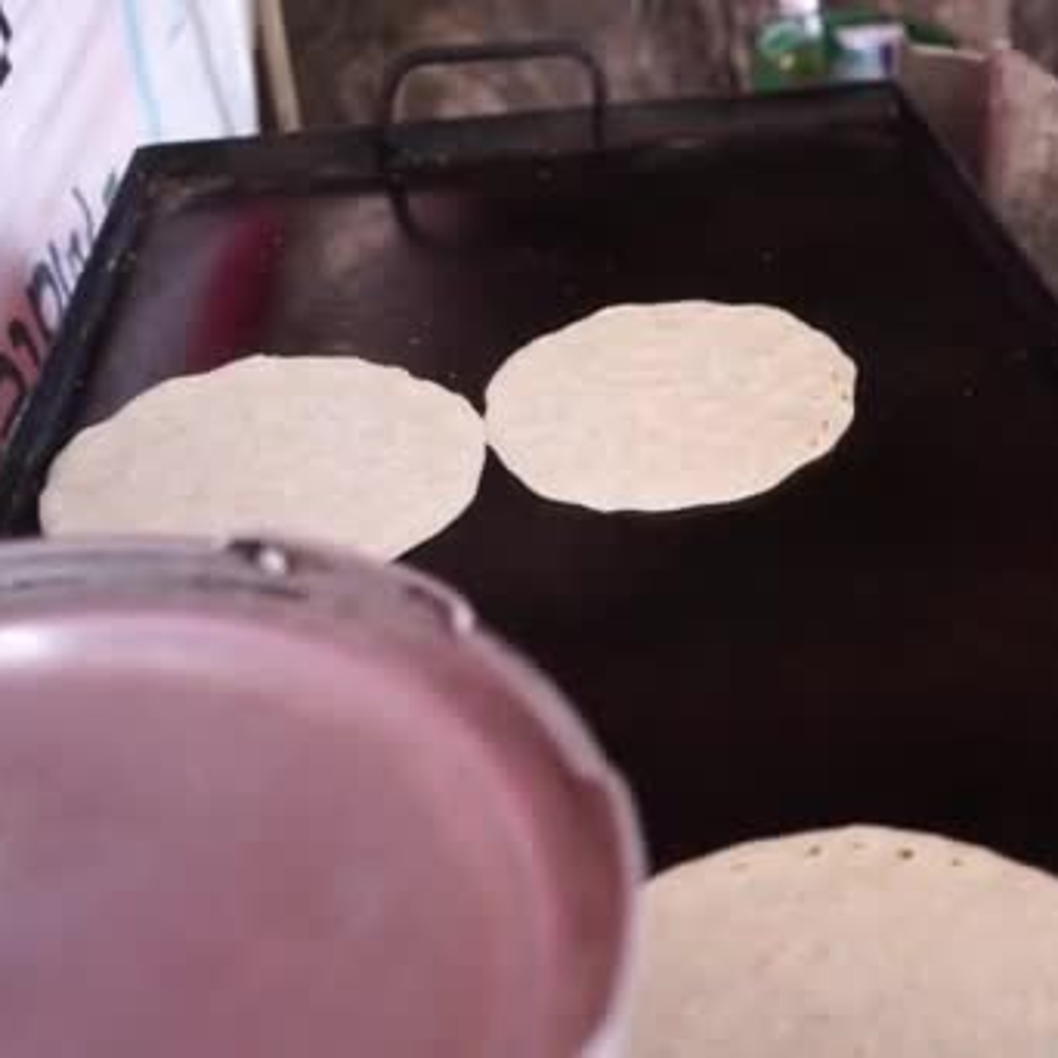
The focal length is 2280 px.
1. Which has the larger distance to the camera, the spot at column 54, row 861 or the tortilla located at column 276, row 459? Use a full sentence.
Seen from the camera, of the spot at column 54, row 861 and the tortilla located at column 276, row 459 the further one is the tortilla located at column 276, row 459.
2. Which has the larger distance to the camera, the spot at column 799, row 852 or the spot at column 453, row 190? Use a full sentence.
Seen from the camera, of the spot at column 799, row 852 and the spot at column 453, row 190 the further one is the spot at column 453, row 190.
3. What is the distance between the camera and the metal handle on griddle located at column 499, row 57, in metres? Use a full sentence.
The estimated depth of the metal handle on griddle located at column 499, row 57 from the camera is 1.53 metres.
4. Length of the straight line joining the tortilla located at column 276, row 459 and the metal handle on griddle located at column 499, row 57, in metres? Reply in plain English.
Straight-line distance, the tortilla located at column 276, row 459 to the metal handle on griddle located at column 499, row 57: 0.32 metres.
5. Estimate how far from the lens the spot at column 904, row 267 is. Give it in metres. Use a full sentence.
From the viewpoint of this photo, the spot at column 904, row 267 is 1.54 metres away.
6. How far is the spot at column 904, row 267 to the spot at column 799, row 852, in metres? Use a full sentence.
Measured in 3D, the distance from the spot at column 904, row 267 to the spot at column 799, row 852 is 0.50 metres.
